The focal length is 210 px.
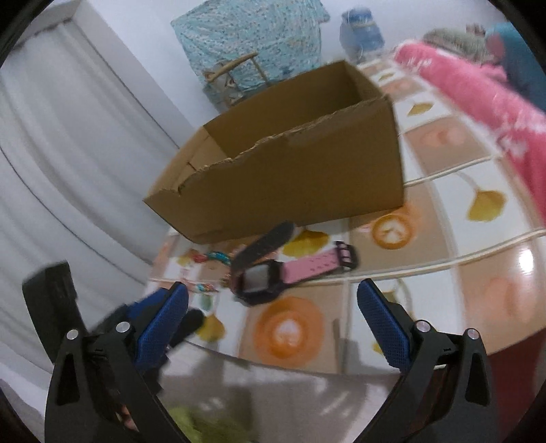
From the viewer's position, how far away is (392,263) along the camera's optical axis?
6.26 inches

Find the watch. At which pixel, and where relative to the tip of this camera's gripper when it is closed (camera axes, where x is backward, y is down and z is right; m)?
(273, 273), offset (-0.072, 0.010, 0.002)

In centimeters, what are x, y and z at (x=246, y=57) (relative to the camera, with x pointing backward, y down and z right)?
(-122.1, -129.0, -18.6)

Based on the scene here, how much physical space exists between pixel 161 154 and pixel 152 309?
1693mm

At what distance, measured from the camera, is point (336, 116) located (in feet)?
0.415

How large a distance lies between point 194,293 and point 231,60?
1.970 m

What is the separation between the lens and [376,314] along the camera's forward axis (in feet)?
0.277

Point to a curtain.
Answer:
[68,170]

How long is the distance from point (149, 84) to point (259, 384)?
1.812 metres

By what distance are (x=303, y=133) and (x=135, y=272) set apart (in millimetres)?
1350

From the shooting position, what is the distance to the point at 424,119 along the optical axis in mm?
247

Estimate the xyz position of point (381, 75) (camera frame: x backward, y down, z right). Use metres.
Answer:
(-0.416, -0.426, 0.314)

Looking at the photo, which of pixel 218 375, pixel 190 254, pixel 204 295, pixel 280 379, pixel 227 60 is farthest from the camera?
pixel 227 60

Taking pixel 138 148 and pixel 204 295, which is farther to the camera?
pixel 138 148

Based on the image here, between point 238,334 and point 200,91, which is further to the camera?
point 200,91

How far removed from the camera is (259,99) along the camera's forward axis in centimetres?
30.9

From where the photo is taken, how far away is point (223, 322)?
215mm

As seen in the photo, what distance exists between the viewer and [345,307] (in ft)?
0.527

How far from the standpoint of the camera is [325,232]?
0.218 metres
